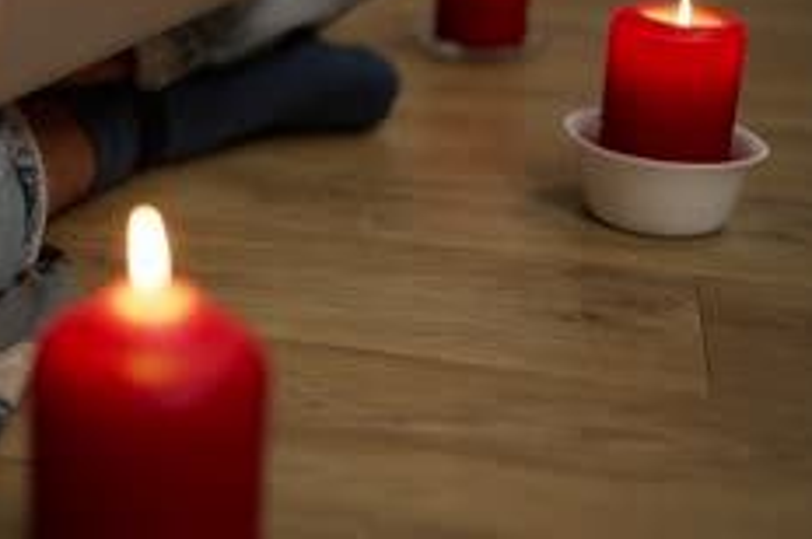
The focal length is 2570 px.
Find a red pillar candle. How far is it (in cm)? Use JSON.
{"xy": [673, 82], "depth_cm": 129.3}
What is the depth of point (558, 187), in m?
1.409
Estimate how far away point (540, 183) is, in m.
1.414
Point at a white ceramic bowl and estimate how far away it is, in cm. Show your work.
Position in the image: (659, 183)
Endpoints: (582, 173), (736, 194)
Apparent span = √((736 - 582)² + (194 - 173)²) = 155 px
True span ≈ 8.0 cm
Distance from the camera = focal length × true span / apparent span = 2570 × 8.0 / 155 = 132.6 cm
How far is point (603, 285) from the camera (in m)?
1.270
